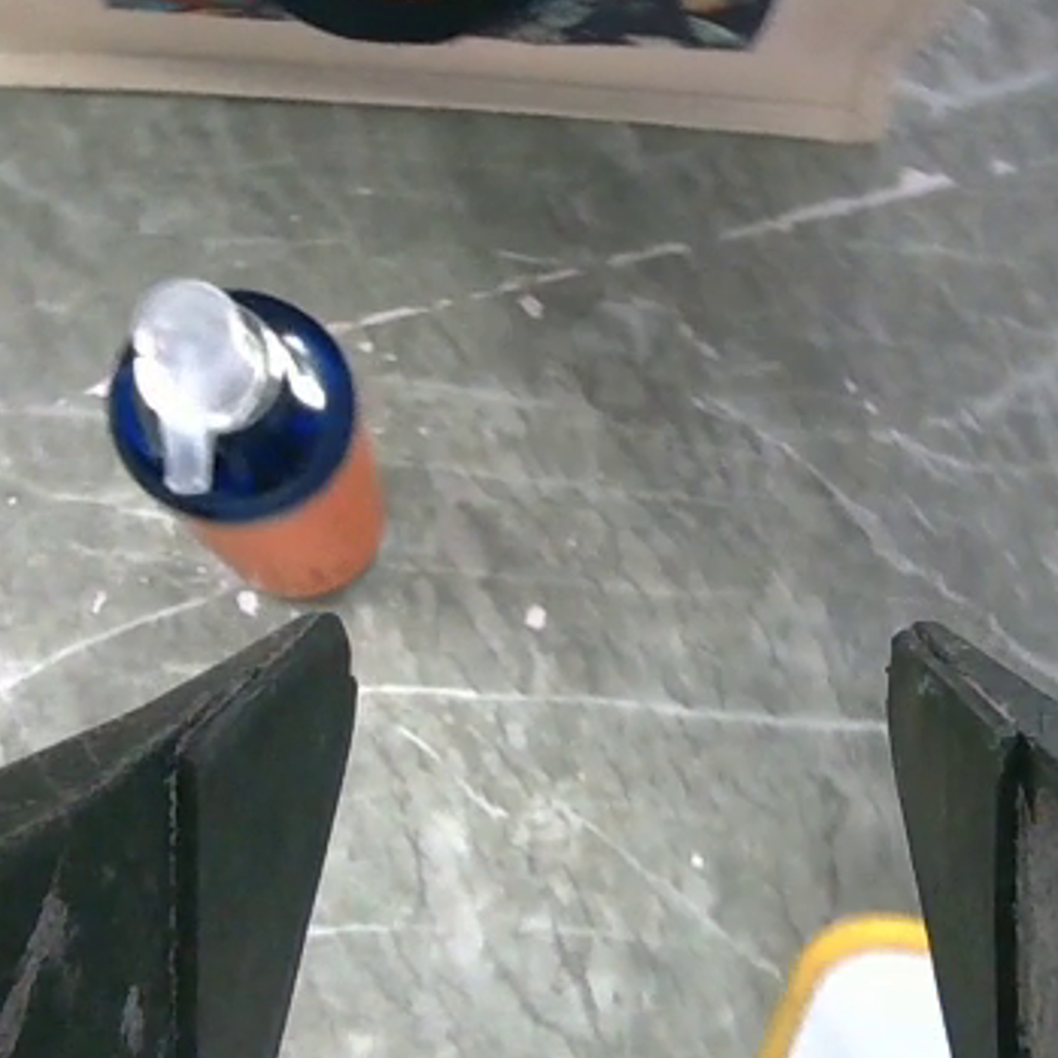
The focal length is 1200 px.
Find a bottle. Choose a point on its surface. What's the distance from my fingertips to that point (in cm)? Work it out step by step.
Where the fingertips would meet: at (640, 632), depth ≈ 14.9 cm
Bottle: at (234, 407), depth ≈ 24.1 cm
Forward = object depth − fingertip depth = 24.1 − 14.9 = 9.2 cm
Right of the fingertips ≈ -8.4 cm
Down from the fingertips ≈ -3.5 cm
Distance = √(forward² + right² + down²) = √(9.2² + (-8.4)² + (-3.5)²) = 12.9 cm
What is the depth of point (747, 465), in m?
0.43
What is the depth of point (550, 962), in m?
0.39
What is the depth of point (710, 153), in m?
0.46
